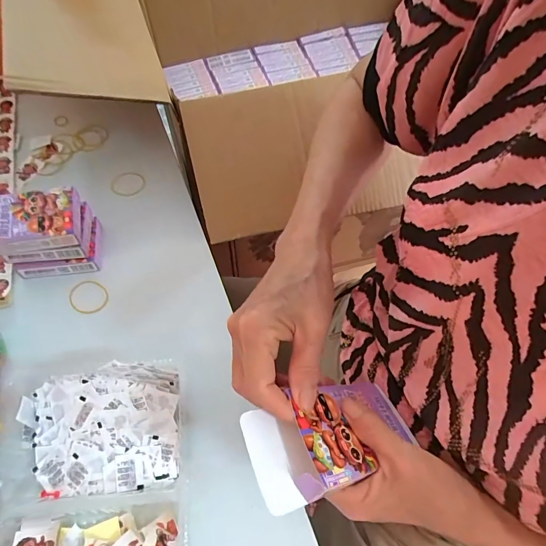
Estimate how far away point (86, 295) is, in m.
0.444
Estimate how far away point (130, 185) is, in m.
0.527
